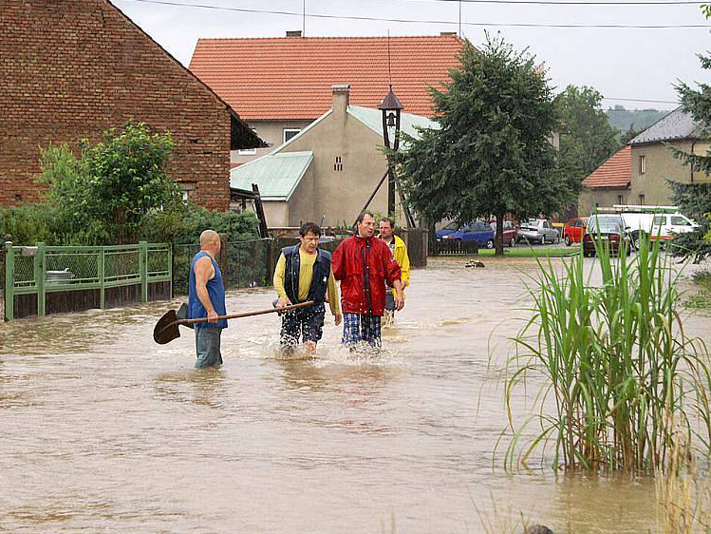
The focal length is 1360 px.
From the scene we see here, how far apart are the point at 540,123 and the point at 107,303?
116 feet

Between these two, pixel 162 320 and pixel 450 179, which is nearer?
pixel 162 320

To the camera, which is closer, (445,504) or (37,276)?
(445,504)

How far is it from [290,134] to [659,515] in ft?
230

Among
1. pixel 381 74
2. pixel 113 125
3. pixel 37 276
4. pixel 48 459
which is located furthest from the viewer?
pixel 381 74

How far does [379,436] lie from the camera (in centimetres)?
991

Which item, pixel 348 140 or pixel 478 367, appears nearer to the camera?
pixel 478 367

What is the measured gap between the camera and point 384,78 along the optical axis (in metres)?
77.0

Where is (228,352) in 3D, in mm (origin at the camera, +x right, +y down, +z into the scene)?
(-1509, 1019, 16177)

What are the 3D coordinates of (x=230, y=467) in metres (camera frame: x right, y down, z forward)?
(-0.79, 1.27, 8.62)

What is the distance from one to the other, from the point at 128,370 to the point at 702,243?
1637 centimetres

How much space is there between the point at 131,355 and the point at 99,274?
25.3ft

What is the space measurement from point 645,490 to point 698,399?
799 millimetres

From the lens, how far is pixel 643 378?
792 centimetres

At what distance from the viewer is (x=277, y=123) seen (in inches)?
2996

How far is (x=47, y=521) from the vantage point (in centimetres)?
712

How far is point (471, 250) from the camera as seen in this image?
59692 mm

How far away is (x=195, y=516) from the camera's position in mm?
7236

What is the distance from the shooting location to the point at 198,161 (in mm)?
35039

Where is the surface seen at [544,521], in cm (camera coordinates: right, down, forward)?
(98, 131, 706)

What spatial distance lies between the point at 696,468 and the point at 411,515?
1952mm

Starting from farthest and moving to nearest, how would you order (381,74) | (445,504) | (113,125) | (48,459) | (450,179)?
(381,74) → (450,179) → (113,125) → (48,459) → (445,504)

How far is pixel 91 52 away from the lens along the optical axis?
1349 inches
